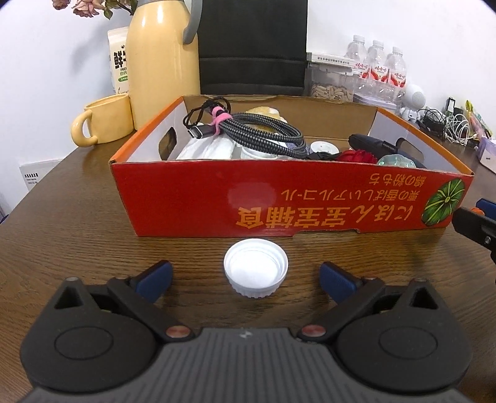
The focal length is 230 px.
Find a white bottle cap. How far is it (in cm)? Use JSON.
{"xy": [256, 273], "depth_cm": 13.9}
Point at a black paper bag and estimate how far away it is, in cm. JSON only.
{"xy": [253, 46], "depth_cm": 41.3}
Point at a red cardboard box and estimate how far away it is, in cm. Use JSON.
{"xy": [192, 201], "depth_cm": 15.4}
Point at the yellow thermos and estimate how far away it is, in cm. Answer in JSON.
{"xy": [164, 59], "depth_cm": 30.8}
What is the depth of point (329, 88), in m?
0.443
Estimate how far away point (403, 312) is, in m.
0.058
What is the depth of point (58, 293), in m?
0.066
